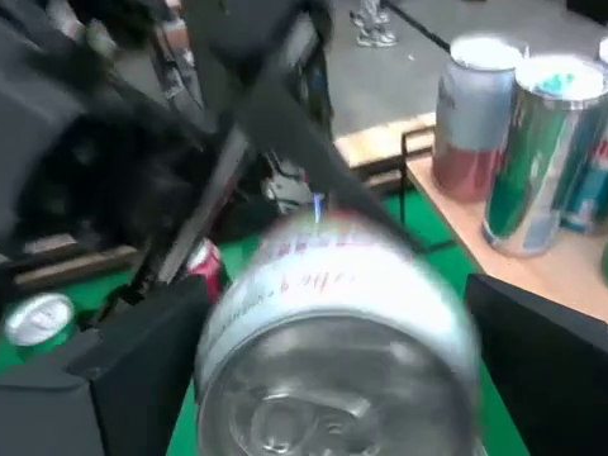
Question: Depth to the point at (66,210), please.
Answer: approx. 14.0 centimetres

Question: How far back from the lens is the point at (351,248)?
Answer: approx. 8.0 centimetres

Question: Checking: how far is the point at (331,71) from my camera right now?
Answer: approx. 279.5 centimetres

